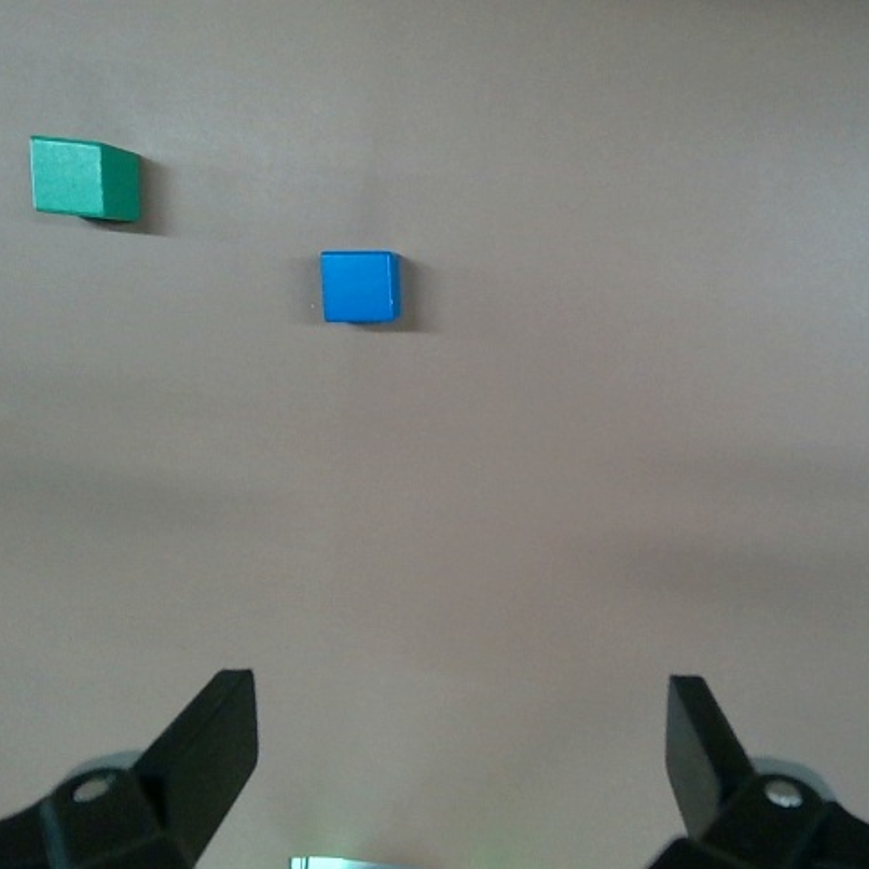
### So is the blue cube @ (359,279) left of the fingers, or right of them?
Left

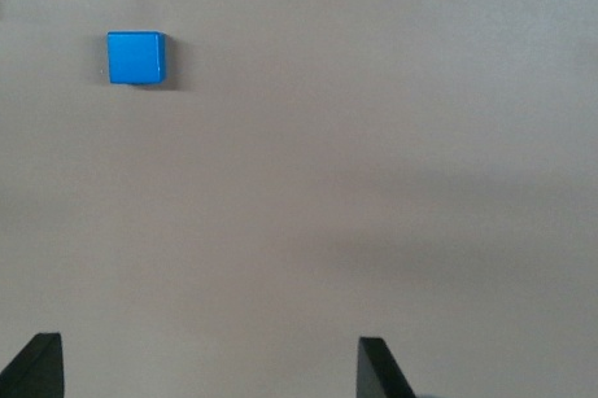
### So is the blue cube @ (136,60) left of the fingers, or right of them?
Left

